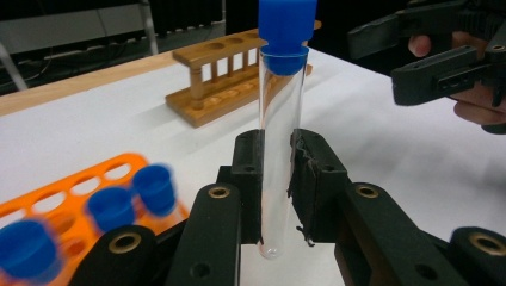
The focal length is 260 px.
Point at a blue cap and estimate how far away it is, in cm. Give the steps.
Position in the image: (152, 182)
Edges: (144, 168), (171, 209)
Apparent span = √((171 - 144)² + (209 - 168)²) = 49 px
Real span ≈ 2.1 cm
Depth = focal length · real span / apparent span = 260 · 2.1 / 49 = 11.1 cm
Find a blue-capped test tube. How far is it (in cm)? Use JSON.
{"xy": [287, 14], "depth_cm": 5.8}
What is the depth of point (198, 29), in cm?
247.6
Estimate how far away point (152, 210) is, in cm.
10.5
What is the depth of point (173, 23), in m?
2.271
